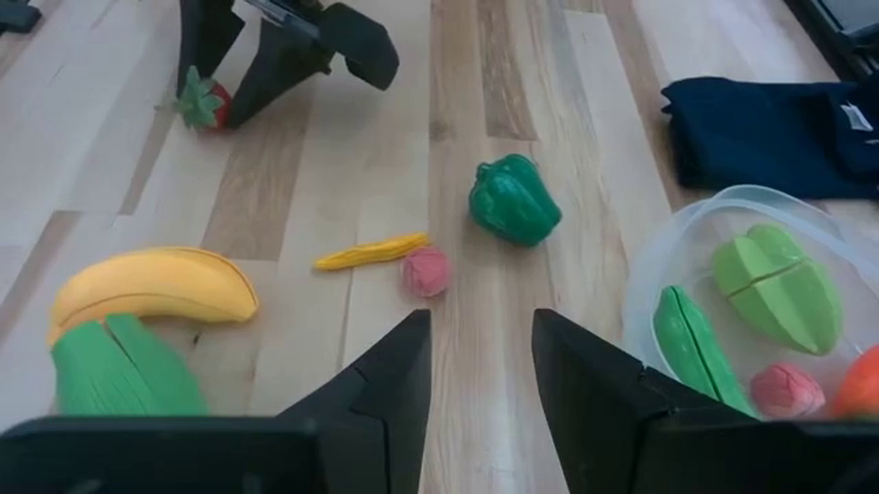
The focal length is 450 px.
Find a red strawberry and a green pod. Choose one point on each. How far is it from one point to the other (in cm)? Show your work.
Red strawberry: pixel (202, 104), depth ≈ 28.7 cm
Green pod: pixel (776, 287), depth ≈ 25.1 cm
Difference across the image ≈ 36.3 cm
Depth difference = 28.7 - 25.1 = 3.6 cm
Distance = sqrt(difference across the image^2 + depth difference^2) = sqrt(36.3^2 + 3.6^2) = 36.5 cm
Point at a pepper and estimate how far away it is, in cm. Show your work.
Pixel: (514, 210)
Edges: (488, 163), (533, 245)
Size in the image = sqrt((533 - 488)^2 + (245 - 163)^2) = 94 px
True size ≈ 5.7 cm
Distance from the camera = focal length * true size / size in the image = 450 * 5.7 / 94 = 27.3 cm
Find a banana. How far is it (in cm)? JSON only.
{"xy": [181, 281], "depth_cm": 21.7}
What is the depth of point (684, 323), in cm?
23.4
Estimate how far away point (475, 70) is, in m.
0.374
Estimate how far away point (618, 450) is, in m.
0.065
